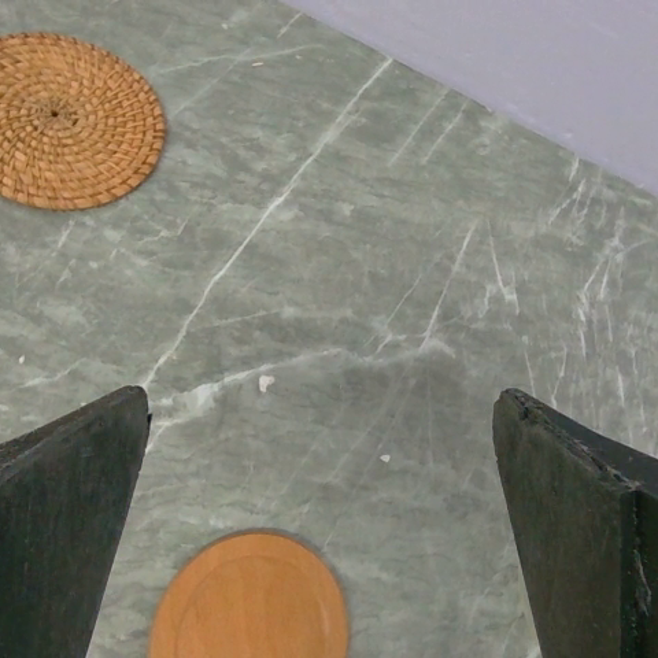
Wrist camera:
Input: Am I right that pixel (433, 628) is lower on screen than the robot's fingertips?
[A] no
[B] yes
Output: B
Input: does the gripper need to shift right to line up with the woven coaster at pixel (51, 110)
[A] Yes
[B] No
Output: B
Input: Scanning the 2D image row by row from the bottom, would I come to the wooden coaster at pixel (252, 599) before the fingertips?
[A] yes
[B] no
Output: A
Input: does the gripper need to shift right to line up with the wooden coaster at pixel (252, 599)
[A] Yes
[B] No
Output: B
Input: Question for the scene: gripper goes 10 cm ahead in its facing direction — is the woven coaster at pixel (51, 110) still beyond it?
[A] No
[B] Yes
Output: B
